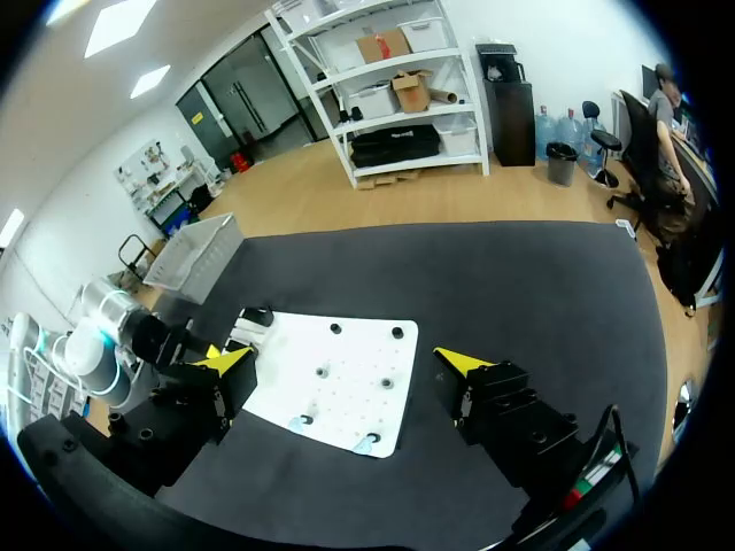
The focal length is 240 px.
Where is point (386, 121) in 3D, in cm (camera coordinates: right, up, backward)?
(24.9, 106.4, -151.5)

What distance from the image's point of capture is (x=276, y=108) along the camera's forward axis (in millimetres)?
3212

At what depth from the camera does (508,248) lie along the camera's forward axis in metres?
0.29

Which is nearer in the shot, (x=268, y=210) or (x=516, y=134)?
(x=516, y=134)

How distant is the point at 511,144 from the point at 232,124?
14.417 ft

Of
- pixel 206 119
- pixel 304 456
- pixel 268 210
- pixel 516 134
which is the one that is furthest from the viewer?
pixel 206 119

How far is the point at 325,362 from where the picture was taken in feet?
0.93

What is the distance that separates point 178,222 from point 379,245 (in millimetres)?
4038

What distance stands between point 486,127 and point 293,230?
196.1 centimetres

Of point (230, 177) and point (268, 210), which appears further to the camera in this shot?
point (230, 177)

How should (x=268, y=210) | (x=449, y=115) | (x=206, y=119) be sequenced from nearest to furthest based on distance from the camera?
(x=449, y=115) → (x=268, y=210) → (x=206, y=119)

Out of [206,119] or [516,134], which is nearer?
[516,134]

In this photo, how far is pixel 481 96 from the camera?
1.46 m

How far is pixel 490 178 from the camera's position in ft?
5.04

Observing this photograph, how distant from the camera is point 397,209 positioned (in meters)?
1.68

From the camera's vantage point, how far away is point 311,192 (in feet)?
7.69

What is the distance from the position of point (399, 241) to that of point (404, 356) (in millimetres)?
191

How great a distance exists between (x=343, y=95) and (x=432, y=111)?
866mm

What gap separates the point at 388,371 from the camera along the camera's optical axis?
0.810ft

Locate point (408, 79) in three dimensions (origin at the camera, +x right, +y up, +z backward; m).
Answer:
(0.353, 1.186, -1.159)

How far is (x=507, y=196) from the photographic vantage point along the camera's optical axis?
136.6cm

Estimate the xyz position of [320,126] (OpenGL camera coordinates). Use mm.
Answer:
(-492, 2252, -3382)

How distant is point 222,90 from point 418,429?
16.067ft
